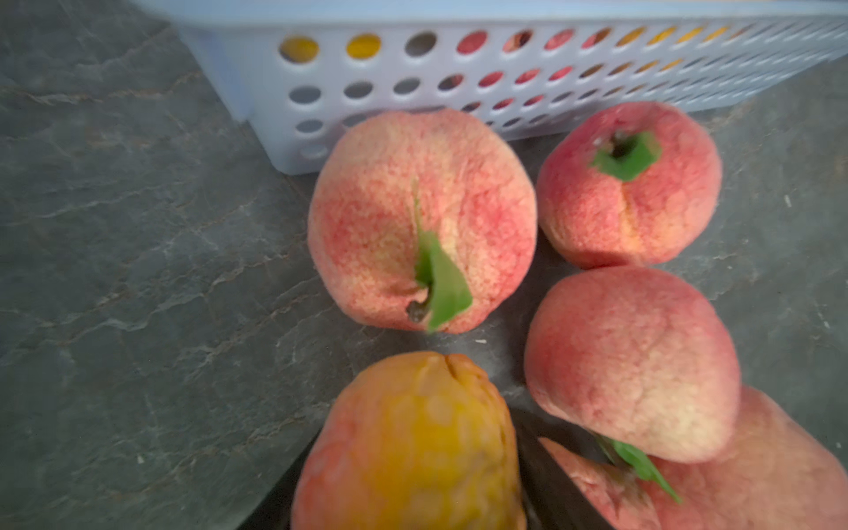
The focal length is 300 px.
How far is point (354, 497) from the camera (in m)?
0.06
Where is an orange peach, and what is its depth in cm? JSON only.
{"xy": [413, 445], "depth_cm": 6.2}
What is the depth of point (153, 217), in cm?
11.4
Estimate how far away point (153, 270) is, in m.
0.11
